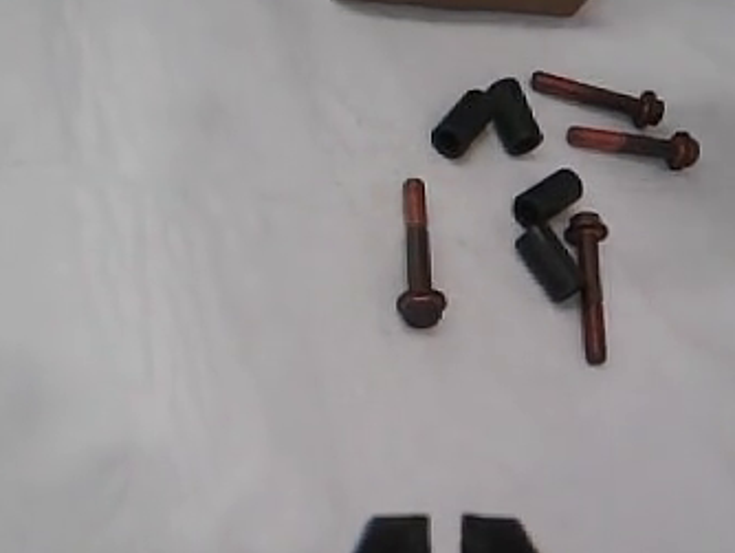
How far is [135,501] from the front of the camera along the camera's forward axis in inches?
14.34

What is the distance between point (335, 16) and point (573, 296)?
172 millimetres

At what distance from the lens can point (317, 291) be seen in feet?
1.43

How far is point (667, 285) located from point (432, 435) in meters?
0.16

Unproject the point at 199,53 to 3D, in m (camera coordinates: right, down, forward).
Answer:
(-0.071, -0.094, 0.471)

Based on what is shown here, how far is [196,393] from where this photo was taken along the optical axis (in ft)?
1.29

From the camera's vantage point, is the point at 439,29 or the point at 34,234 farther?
the point at 439,29

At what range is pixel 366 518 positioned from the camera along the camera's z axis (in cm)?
39.3

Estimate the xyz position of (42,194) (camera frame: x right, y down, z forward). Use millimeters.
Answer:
(-118, -30, 409)

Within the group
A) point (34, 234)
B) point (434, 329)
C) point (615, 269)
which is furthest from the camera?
point (615, 269)

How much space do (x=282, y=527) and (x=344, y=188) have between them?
0.15 m

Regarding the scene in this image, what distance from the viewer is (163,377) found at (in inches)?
15.36

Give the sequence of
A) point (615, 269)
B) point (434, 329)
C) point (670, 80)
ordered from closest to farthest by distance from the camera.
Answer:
1. point (434, 329)
2. point (615, 269)
3. point (670, 80)

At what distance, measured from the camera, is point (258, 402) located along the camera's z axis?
1.311ft

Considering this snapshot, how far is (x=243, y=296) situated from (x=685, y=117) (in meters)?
0.29

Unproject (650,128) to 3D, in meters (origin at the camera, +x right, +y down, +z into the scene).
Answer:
(0.150, -0.078, 0.570)

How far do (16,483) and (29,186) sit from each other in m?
0.11

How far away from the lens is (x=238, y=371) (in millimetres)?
403

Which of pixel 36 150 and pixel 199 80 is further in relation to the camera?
pixel 199 80

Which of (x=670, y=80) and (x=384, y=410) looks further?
(x=670, y=80)

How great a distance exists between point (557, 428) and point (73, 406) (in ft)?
0.63

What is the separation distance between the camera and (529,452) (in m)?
0.43

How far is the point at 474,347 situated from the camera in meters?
0.45
